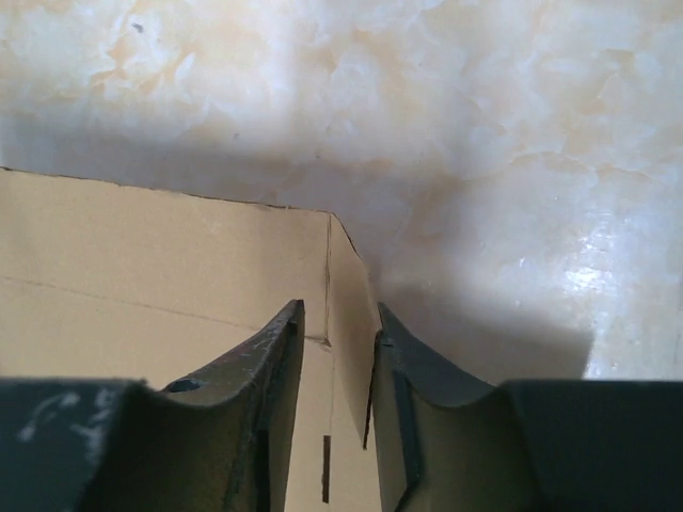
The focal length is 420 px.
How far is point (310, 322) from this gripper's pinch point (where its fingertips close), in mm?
68

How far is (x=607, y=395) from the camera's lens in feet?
0.111

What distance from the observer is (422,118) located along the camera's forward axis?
19.2cm

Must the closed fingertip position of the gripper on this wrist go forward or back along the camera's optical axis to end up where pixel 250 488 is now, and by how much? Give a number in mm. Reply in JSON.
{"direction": "back", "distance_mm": 79}

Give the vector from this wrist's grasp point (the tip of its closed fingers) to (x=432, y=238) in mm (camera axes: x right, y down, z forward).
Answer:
(48, -30, 54)

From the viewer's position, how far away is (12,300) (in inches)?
10.06

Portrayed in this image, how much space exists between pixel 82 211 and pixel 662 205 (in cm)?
27.9

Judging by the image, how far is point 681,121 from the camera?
0.160m

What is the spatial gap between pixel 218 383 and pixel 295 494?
8.20 inches

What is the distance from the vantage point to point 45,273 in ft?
0.801

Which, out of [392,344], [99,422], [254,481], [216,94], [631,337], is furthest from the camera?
[216,94]

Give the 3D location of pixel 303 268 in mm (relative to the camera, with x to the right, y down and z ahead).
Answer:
(-19, 4, 209)

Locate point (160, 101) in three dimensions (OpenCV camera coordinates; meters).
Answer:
(-0.104, -0.091, 0.238)

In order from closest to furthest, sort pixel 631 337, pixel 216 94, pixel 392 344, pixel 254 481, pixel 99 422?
pixel 99 422, pixel 254 481, pixel 392 344, pixel 631 337, pixel 216 94

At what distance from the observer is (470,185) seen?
0.192 meters

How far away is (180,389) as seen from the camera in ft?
0.235

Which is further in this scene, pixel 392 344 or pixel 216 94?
pixel 216 94

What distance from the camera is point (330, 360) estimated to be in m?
0.218

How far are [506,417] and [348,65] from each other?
19.4 centimetres

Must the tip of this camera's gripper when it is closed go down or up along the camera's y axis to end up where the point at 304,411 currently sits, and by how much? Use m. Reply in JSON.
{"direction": "down", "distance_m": 0.064}

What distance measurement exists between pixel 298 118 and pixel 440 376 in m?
0.166

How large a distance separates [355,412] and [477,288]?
0.297 ft

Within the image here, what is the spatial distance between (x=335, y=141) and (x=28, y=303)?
0.697 ft

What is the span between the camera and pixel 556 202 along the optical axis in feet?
0.595

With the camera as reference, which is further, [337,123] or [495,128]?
[337,123]

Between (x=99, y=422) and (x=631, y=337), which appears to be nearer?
(x=99, y=422)

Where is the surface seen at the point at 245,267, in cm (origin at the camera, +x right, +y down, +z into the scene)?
(-4.9, 0.4, 21.5)
